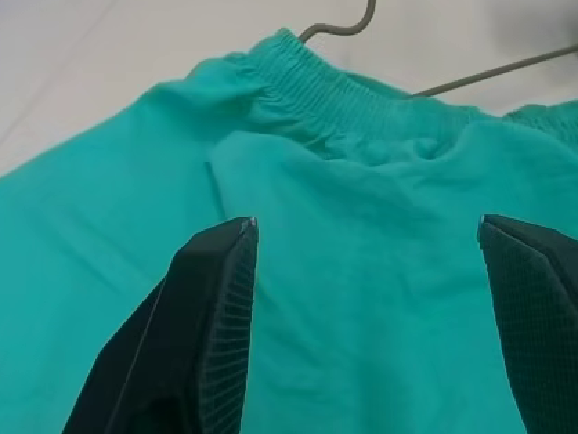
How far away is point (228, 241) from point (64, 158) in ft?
0.725

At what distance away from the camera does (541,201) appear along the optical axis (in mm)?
216

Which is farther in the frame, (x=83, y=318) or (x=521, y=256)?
(x=83, y=318)

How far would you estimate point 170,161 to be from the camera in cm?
26.6

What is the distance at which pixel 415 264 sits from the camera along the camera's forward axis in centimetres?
20.7

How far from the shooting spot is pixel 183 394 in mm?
63

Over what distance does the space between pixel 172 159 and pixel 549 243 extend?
0.212 metres

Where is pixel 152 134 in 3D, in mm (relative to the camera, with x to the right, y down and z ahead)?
(-69, -42, 282)

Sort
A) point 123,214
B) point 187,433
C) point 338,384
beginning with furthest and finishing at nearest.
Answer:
point 123,214 > point 338,384 > point 187,433

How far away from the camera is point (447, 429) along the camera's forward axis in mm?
168

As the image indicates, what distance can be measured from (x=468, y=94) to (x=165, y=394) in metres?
0.280

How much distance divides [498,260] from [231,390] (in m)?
0.051

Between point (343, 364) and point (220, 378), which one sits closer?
point (220, 378)

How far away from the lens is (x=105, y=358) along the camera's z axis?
70 mm

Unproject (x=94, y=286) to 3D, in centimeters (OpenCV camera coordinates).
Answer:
(-7.8, 2.8, 22.8)

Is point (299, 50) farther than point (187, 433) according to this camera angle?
Yes

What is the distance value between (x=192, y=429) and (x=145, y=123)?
24.4 cm

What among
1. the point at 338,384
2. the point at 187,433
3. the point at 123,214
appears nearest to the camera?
the point at 187,433

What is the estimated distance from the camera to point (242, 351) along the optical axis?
0.281 ft

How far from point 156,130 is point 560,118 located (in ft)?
0.650

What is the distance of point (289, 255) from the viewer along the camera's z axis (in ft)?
0.691

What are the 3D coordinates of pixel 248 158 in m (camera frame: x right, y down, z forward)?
(-0.018, -0.026, 0.244)

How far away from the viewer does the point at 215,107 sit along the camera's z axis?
0.916 feet
